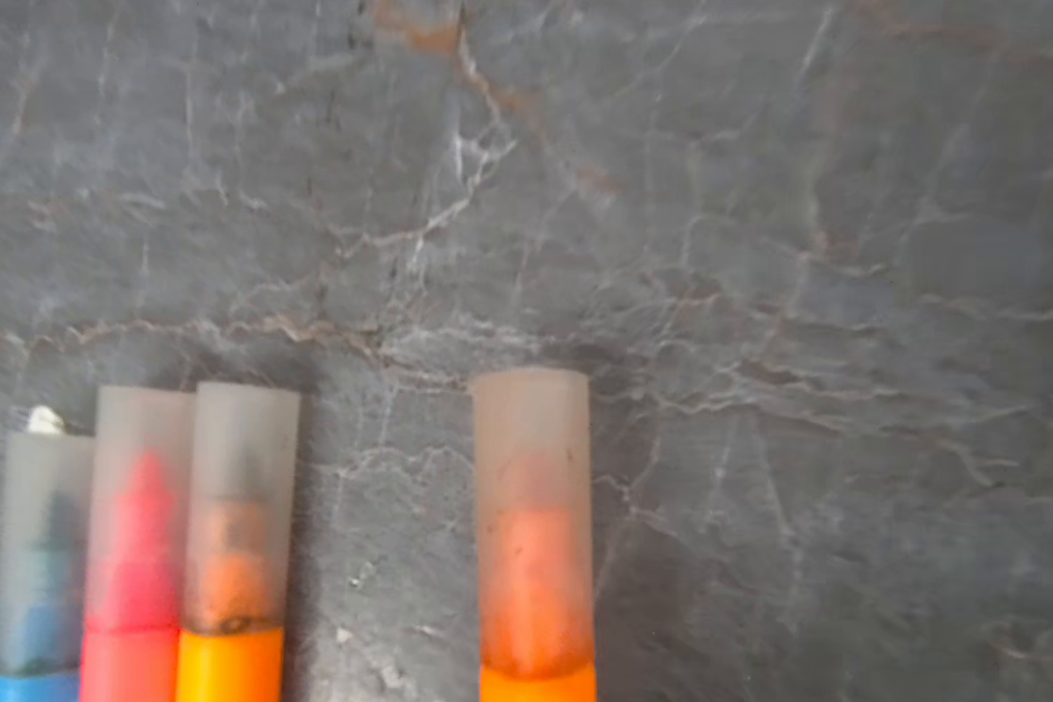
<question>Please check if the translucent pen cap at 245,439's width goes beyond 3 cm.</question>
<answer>No.</answer>
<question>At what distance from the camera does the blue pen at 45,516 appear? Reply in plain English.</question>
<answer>Seen from the camera, the blue pen at 45,516 lies at a depth of 111 mm.</answer>
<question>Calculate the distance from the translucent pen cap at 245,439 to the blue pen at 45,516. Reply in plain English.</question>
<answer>The straight-line distance between the translucent pen cap at 245,439 and the blue pen at 45,516 is 36 mm.</answer>
